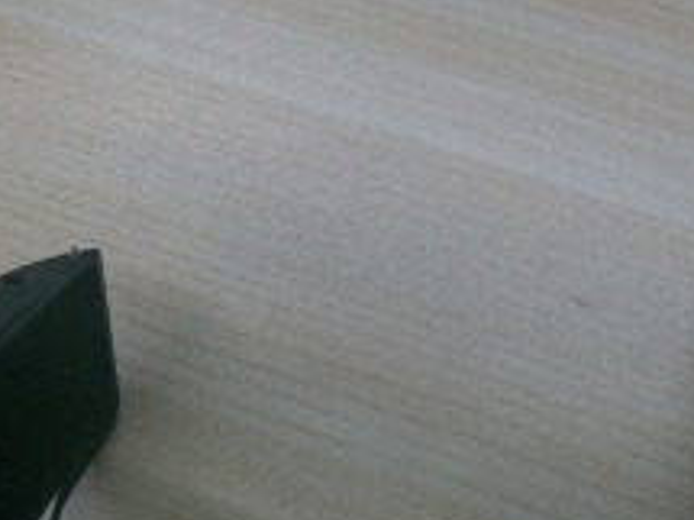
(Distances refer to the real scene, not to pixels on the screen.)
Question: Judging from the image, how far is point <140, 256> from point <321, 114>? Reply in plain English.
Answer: About 37 mm apart.

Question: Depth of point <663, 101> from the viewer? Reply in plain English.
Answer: Depth: 117 mm.

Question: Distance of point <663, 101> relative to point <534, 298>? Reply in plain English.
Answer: That's roughly 45 mm.

